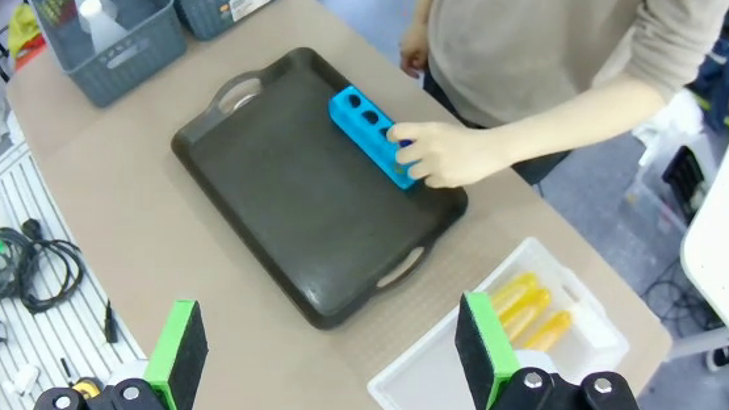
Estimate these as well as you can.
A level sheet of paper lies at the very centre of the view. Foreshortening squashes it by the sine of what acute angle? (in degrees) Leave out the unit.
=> 69
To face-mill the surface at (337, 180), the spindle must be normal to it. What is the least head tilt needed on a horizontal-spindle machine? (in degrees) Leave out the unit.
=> 90
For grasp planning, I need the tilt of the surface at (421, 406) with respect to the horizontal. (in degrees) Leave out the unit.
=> 2
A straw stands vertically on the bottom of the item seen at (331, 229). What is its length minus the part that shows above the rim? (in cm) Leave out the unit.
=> 2
